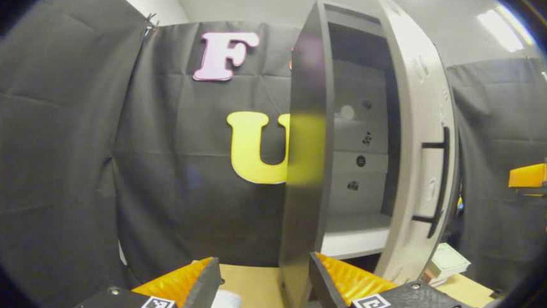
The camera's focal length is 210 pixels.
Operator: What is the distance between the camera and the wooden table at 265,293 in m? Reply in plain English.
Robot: Close to 0.57 m.
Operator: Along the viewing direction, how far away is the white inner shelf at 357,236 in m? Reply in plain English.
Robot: 0.44 m, roughly.
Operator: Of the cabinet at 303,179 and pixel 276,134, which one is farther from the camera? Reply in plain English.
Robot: Pixel 276,134 is farther.
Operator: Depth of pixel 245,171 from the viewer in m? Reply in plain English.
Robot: About 0.75 m.
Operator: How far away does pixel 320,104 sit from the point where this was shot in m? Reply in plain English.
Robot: Roughly 0.36 m from the viewpoint.
